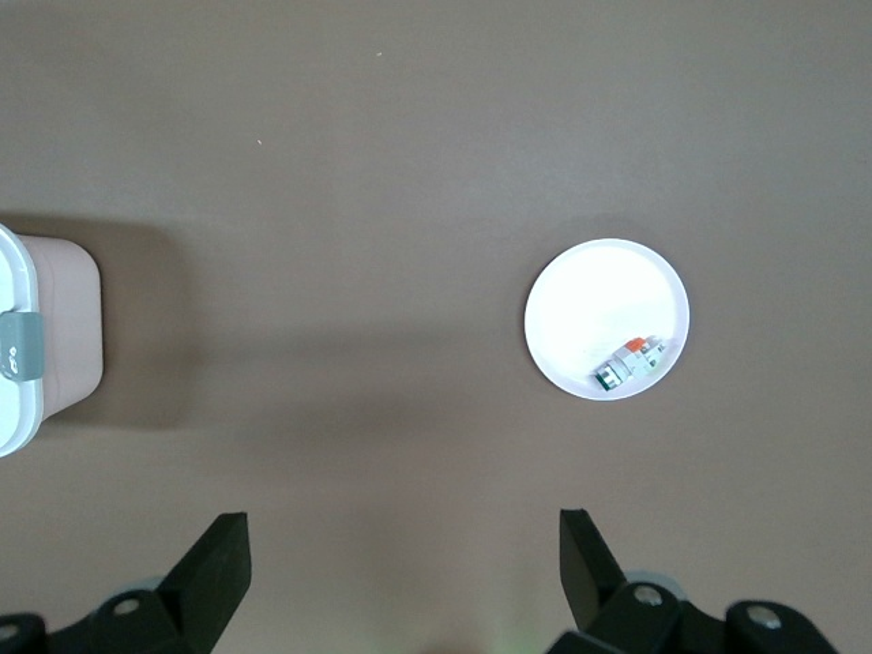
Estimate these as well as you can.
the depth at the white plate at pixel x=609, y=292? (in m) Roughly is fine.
around 0.60 m

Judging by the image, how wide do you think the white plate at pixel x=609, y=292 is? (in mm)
around 185 mm

